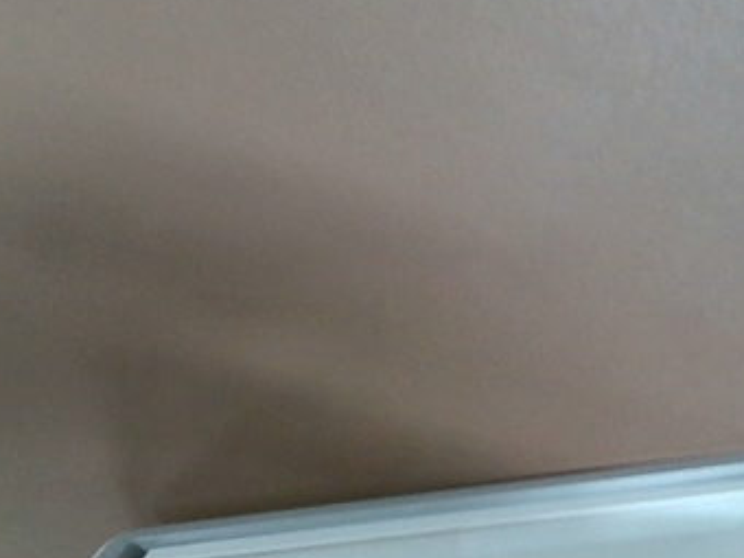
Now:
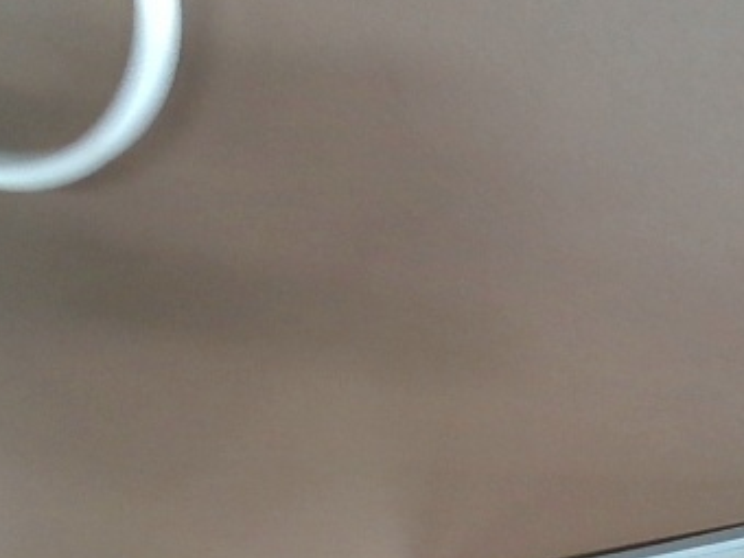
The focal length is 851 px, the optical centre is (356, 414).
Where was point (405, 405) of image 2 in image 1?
[115, 242]
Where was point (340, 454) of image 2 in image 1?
[30, 306]
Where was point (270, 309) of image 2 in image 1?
out of view
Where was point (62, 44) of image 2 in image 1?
out of view
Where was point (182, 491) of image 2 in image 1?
out of view
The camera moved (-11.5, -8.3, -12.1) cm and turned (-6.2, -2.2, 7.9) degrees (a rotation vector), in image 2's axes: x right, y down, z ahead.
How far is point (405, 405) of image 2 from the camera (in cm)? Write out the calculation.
Match in image 1: (115, 242)
Lens distortion: small
Without the rotation = (115, 242) rotated by (6.2, 2.2, -7.9) degrees = (116, 180)
Shift in x = 116 − 405 = -289 px
Pixels from centre = 116 − 356 = -240 px
Depth = (focal length × move right − pixels from centre × move ahead) ÷ shift = (851 × (-11.5) − (-240) × (-12.1)) ÷ (-289) = (-9786.5 − 2904) ÷ (-289) = -12690.5 ÷ (-289) = 43.9 cm
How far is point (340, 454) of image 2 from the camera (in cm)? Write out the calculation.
Match in image 1: (30, 306)
Lens distortion: small
Without the rotation = (30, 306) rotated by (6.2, 2.2, -7.9) degrees = (44, 257)
Shift in x = 44 − 340 = -296 px
Pixels from centre = 44 − 356 = -312 px
Depth = (focal length × move right − pixels from centre × move ahead) ÷ shift = (851 × (-11.5) − (-312) × (-12.1)) ÷ (-296) = (-9786.5 − 3775.2) ÷ (-296) = -13561.7 ÷ (-296) = 45.8 cm
